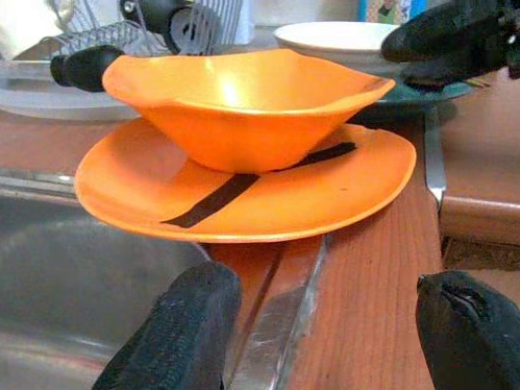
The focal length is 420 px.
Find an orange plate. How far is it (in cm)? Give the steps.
Pixel: (135, 181)
Edges: (76, 177), (403, 187)
Size in the image = √((403 - 76)² + (187 - 177)²) = 327 px
Actual size ≈ 19.5 cm
Depth = focal length × actual size / size in the image = 420 × 19.5 / 327 = 25.0 cm
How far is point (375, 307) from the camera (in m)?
0.20
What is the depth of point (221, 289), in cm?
8.7
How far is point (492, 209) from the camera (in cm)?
29.5
